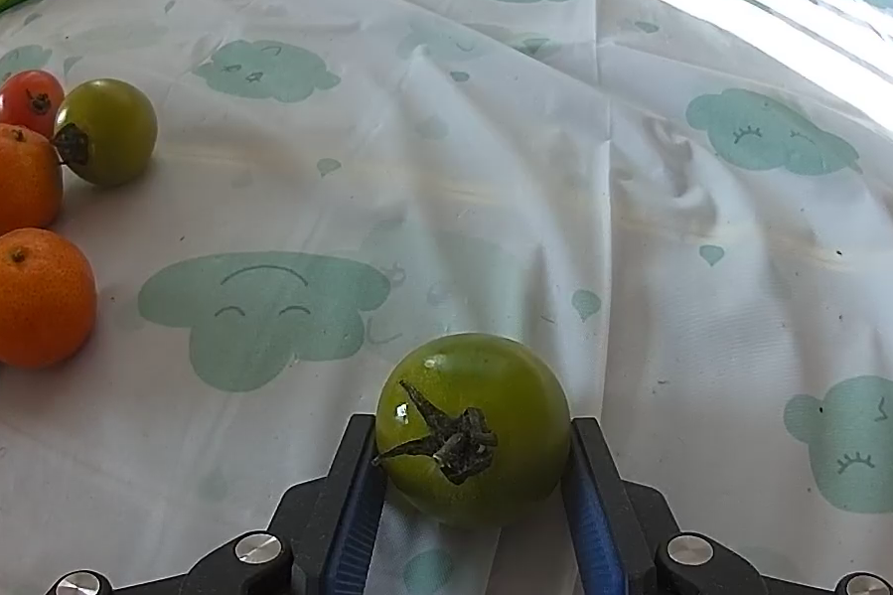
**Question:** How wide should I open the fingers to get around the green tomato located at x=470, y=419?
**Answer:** 0.035 meters

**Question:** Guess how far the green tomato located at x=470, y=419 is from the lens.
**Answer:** 0.101 meters

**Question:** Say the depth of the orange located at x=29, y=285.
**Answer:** 0.121 meters

